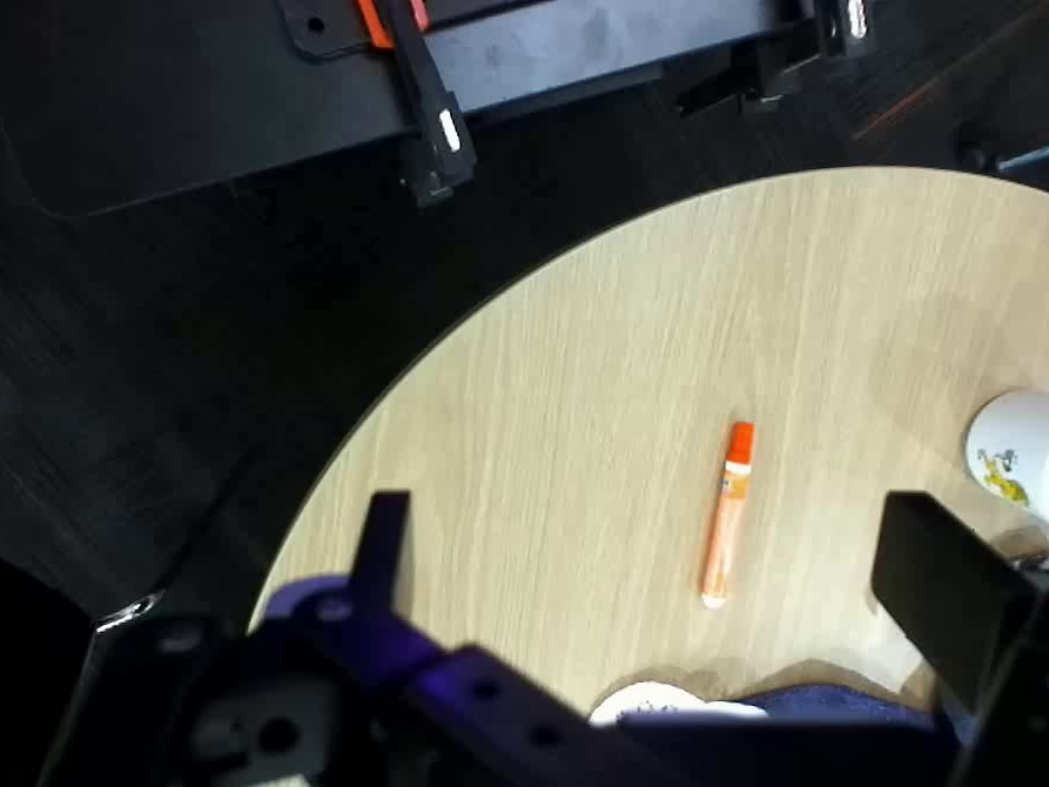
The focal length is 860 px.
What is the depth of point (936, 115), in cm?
131.3
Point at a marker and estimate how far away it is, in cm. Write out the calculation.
Location: (728, 515)
Edge pixels: (708, 607), (745, 421)
Apparent size = √((745 - 708)² + (607 - 421)²) = 190 px
Physical size ≈ 13.3 cm
Distance = focal length · physical size / apparent size = 860 · 13.3 / 190 = 60.2 cm
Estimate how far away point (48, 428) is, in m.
1.239
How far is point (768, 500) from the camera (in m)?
0.605
